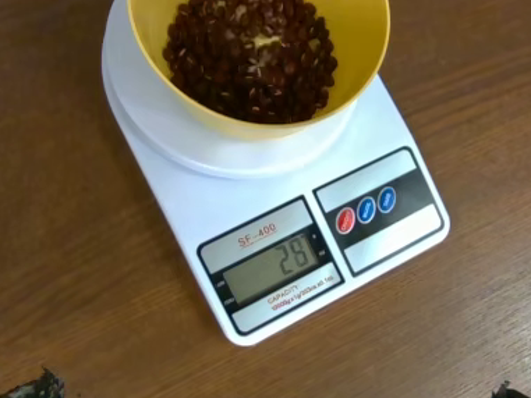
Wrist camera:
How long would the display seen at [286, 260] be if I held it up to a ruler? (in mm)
Roughly 51 mm.

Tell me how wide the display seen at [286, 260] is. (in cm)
Best guess: 2 cm.

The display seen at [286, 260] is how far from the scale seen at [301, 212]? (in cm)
3 cm or so.

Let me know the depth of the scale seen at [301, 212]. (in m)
Close to 0.26 m.

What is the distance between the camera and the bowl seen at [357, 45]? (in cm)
23 cm from the camera.

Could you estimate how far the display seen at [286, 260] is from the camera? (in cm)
Close to 26 cm.

